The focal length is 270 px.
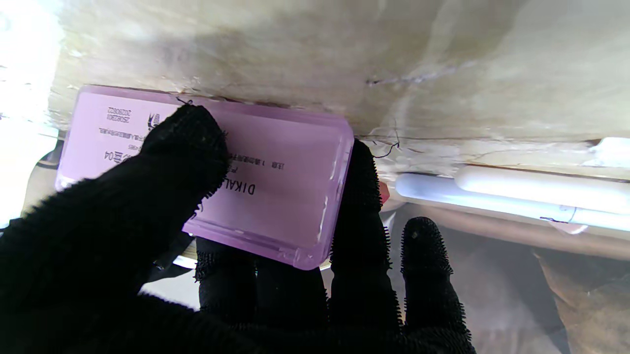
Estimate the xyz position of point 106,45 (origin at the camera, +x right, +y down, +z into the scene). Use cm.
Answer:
(-5.4, -3.8, 7.2)

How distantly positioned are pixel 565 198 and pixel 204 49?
137mm

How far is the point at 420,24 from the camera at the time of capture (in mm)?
41

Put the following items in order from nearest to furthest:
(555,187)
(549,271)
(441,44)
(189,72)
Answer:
(441,44) → (189,72) → (555,187) → (549,271)

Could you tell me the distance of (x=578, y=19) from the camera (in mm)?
34

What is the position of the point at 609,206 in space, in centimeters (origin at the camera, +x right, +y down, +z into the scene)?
(11.1, 0.7, 9.7)

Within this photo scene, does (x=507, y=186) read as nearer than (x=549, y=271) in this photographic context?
Yes

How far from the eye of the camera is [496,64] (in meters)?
0.05

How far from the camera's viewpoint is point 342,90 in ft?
0.23

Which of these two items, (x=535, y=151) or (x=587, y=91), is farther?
(x=535, y=151)

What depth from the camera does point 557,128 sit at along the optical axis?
0.07m

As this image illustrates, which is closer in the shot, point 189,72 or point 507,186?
point 189,72

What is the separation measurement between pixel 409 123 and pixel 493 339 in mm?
465

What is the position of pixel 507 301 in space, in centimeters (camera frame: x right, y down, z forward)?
(29.9, 17.3, 40.1)

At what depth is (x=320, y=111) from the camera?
9.3 centimetres

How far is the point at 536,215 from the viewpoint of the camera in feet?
0.43

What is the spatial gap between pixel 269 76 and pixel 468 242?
47.8 centimetres

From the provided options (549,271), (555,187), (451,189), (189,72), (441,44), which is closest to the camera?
(441,44)

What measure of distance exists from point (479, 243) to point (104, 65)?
20.03 inches

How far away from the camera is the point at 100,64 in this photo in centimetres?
8.8

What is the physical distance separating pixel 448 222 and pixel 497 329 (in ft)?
0.56

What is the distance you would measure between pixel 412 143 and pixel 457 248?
1.367 feet

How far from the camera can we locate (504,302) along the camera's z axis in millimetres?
401
